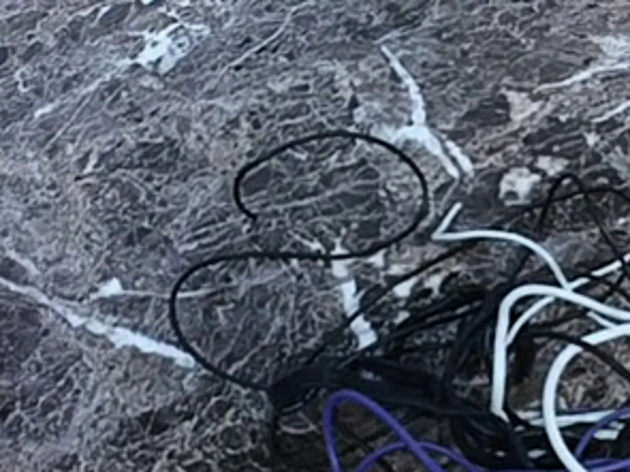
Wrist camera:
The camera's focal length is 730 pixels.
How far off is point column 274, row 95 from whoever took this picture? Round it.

28 centimeters

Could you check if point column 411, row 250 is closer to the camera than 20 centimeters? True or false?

False

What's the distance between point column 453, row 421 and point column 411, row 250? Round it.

6 centimeters

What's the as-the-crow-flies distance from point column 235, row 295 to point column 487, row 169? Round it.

10 centimeters

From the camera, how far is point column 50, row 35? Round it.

32 centimeters

